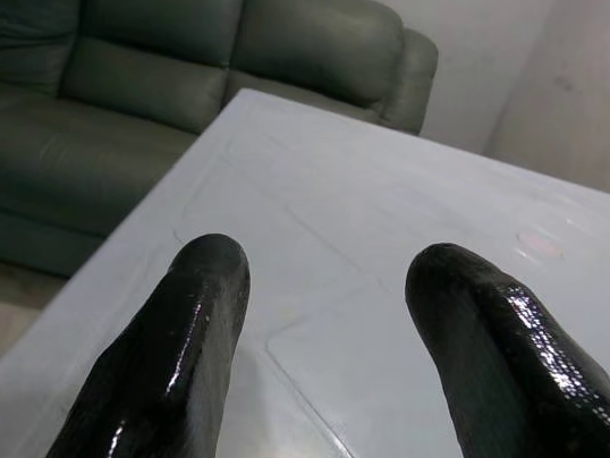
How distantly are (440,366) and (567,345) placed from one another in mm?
29

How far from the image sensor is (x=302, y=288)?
0.940 ft

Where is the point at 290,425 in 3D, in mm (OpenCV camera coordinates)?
(-6, 80, 191)

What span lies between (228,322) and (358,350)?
0.581 feet

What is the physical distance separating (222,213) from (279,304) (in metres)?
0.11

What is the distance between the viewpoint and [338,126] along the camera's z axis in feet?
2.45

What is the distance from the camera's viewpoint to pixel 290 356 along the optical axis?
0.748 ft

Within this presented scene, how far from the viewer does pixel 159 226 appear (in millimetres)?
303

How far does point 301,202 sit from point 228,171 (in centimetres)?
7.5

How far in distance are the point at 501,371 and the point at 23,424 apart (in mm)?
159

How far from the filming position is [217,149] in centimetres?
47.5

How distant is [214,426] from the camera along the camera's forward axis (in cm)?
7.6

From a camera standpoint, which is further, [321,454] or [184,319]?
[321,454]

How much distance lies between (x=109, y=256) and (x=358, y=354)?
146 millimetres

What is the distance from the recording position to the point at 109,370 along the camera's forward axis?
6.2 cm

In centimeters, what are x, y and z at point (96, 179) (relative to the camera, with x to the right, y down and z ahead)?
(-45.2, -10.8, 99.7)

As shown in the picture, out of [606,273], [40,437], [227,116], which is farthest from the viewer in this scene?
[227,116]

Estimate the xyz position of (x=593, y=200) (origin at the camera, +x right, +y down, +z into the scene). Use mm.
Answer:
(490, -49, 790)

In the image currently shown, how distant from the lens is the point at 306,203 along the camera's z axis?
412 mm

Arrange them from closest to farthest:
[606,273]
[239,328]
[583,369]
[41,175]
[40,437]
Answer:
[583,369] → [239,328] → [40,437] → [606,273] → [41,175]

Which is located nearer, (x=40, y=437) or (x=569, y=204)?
(x=40, y=437)

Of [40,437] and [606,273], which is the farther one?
[606,273]

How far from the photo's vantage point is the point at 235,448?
0.17 meters
